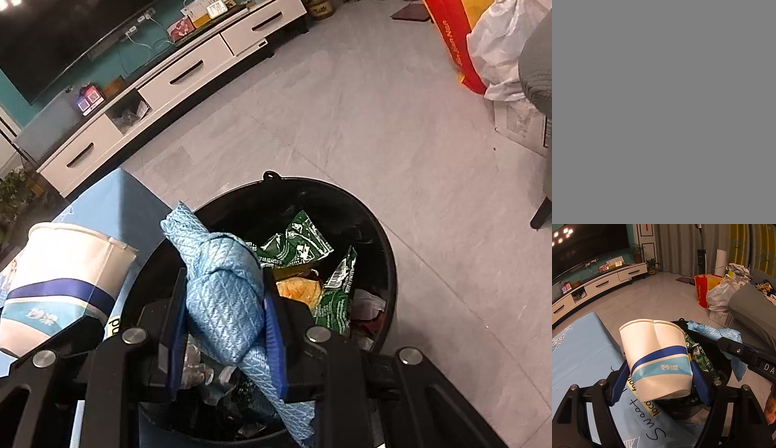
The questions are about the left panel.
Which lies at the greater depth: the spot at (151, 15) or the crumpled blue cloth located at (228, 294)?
spot at (151, 15)
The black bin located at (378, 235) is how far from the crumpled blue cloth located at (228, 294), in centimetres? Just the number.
12.6
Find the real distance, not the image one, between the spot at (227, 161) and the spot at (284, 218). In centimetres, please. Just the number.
92.5
